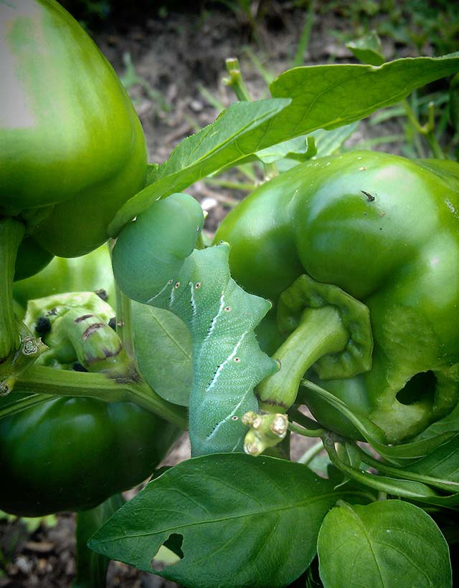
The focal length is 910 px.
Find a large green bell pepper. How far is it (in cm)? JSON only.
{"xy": [79, 425], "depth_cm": 25.4}
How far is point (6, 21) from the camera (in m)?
0.194
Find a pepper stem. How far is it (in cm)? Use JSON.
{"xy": [93, 389], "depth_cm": 23.5}
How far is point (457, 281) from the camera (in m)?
0.222
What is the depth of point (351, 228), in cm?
22.5
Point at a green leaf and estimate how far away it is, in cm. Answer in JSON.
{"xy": [204, 155], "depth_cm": 20.3}
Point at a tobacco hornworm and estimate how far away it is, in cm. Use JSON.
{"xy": [203, 311], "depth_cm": 22.3}
